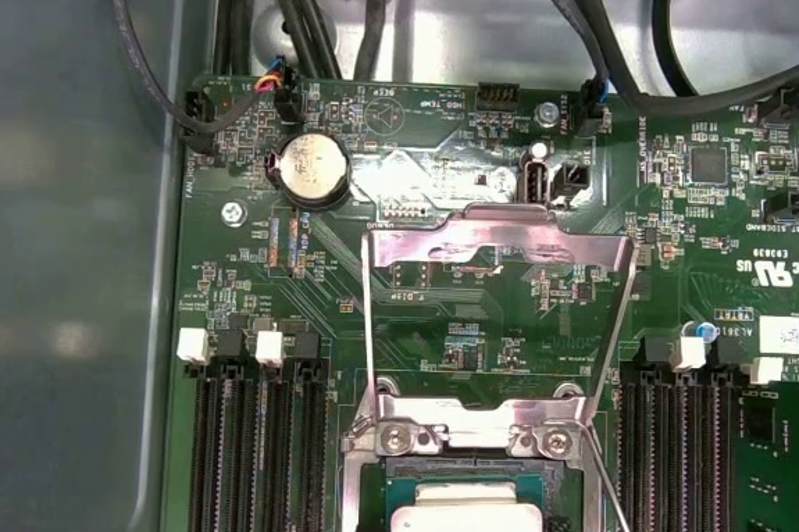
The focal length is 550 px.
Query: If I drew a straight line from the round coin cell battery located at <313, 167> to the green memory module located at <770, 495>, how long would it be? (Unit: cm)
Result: 15.6
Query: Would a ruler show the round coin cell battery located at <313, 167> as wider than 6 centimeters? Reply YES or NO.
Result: NO
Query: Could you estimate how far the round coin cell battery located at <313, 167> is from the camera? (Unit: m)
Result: 0.163
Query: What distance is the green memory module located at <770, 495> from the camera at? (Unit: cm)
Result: 14.5
